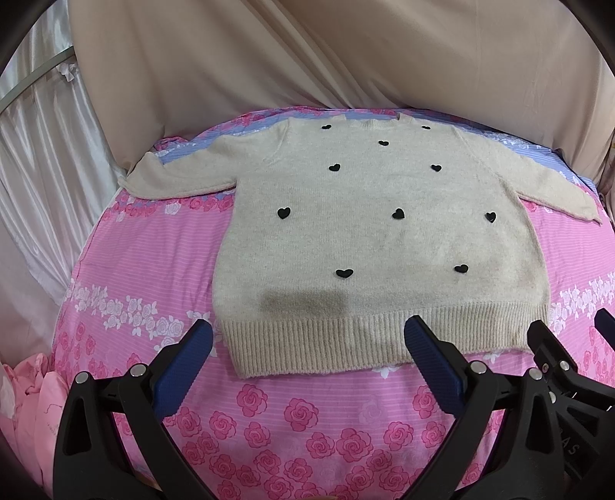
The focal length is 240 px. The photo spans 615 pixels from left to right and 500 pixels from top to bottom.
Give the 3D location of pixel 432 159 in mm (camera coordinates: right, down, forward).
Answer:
(229, -170, 361)

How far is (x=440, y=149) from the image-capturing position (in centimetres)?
38.0

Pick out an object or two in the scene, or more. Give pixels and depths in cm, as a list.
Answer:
- cream sweater (369, 227): 29.4 cm
- beige drape (308, 50): 36.9 cm

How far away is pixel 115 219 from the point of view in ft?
1.346

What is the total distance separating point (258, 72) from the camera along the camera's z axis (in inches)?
17.05

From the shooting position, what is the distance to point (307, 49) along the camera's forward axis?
1.198ft

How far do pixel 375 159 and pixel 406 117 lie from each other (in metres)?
0.192

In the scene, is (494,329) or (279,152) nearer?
(494,329)

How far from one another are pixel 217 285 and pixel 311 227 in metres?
0.137

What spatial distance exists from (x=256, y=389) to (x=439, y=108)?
26.19 inches

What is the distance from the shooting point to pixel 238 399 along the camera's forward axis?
218 mm

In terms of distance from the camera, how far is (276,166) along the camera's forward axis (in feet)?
1.209

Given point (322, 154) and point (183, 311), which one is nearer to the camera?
point (183, 311)

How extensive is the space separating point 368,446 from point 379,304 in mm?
156

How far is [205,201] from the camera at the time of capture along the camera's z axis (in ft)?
1.237

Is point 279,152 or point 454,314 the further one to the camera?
point 279,152

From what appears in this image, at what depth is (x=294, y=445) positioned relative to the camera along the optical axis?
187 mm

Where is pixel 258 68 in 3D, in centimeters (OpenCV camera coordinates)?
(-11.0, -42.8, 42.0)
